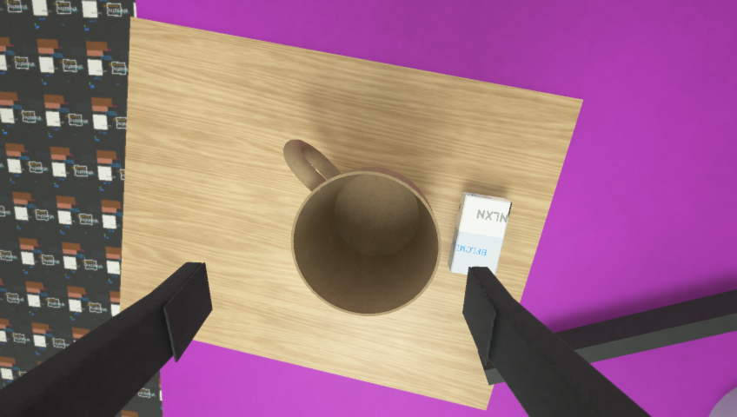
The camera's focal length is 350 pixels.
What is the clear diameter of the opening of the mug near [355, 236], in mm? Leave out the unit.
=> 73
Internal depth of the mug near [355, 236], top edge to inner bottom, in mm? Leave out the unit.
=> 72
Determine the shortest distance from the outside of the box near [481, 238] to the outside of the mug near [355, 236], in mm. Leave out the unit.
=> 21
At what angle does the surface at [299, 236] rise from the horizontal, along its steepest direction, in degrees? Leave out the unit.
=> 89
